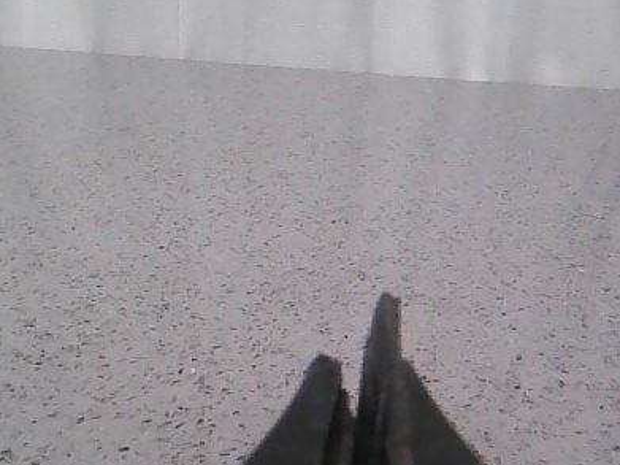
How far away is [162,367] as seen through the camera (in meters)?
0.280

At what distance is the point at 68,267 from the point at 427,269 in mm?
159

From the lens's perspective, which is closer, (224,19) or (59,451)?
(59,451)

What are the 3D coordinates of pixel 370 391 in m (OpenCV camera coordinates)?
(0.009, 0.024, 0.118)

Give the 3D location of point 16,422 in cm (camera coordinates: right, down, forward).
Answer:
(-9.1, 5.9, 25.0)

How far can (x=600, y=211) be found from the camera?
429mm

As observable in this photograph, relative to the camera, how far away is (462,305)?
0.324 m

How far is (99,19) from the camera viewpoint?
76.0cm

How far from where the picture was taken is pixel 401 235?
391 mm

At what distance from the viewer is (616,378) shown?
27.6 cm

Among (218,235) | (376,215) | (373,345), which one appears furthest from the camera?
(376,215)

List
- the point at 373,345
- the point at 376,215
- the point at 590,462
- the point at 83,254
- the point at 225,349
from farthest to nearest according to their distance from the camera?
1. the point at 376,215
2. the point at 83,254
3. the point at 225,349
4. the point at 590,462
5. the point at 373,345

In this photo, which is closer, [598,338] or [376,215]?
[598,338]

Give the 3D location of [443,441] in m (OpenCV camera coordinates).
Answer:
(0.016, 0.025, 0.090)

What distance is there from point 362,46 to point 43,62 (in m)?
0.291

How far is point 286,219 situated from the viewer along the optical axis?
1.329 feet

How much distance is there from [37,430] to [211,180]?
23.1 cm

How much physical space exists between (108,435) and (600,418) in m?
0.159

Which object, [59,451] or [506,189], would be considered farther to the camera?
[506,189]

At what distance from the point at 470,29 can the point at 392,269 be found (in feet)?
1.444

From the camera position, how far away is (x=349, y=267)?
356mm

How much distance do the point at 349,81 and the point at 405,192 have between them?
290mm

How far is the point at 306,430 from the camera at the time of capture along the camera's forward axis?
0.315 ft
